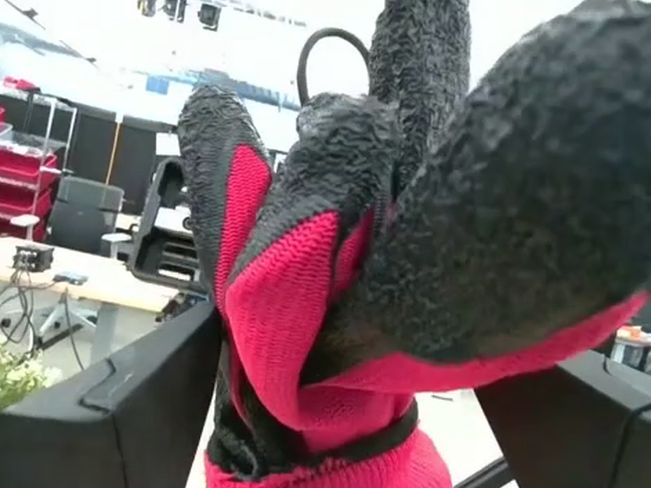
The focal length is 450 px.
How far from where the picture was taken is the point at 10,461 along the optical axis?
0.131 ft

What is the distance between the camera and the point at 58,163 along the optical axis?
14.500ft

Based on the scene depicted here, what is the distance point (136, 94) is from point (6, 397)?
4.938 metres

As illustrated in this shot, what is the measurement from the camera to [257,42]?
422.7 centimetres

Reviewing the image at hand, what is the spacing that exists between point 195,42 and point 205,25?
7.77 inches

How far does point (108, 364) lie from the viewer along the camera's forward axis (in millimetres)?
73

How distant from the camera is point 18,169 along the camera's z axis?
4.192 m

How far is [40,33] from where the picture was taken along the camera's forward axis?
4387mm

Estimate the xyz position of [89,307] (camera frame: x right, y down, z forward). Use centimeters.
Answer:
(-180.6, 48.5, 331.1)

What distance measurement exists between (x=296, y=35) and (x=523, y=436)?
4512 mm

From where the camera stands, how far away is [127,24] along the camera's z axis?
168.55 inches

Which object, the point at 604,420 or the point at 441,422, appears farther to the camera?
the point at 441,422

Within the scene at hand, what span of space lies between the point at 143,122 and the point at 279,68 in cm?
158.4

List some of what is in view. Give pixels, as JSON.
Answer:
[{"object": "glove", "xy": [342, 274]}]

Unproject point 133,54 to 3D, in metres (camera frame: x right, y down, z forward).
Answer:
(-1.954, -1.924, 4.445)

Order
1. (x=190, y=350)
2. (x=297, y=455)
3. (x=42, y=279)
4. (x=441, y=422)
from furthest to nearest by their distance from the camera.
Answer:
(x=441, y=422)
(x=42, y=279)
(x=297, y=455)
(x=190, y=350)

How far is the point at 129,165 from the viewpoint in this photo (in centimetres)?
463.2

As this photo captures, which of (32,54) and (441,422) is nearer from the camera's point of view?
(441,422)
